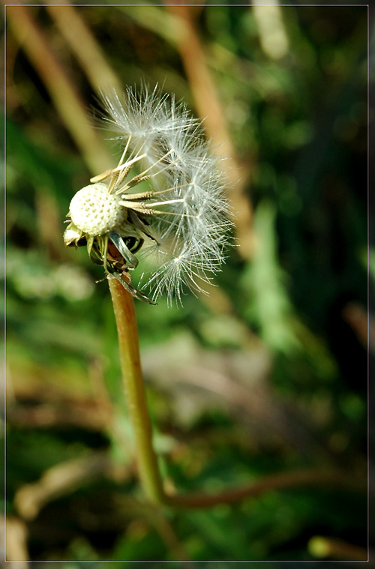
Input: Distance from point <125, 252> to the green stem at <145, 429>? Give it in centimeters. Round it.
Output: Roughly 4 centimeters.
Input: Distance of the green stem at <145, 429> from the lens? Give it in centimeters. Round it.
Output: Maybe 15 centimeters.
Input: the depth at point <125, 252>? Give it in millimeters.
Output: The camera is 122 millimeters from point <125, 252>.
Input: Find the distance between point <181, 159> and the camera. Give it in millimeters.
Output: 139 millimeters from the camera.
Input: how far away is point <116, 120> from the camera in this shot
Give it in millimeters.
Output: I'd estimate 142 millimeters.
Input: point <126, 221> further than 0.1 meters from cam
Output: Yes
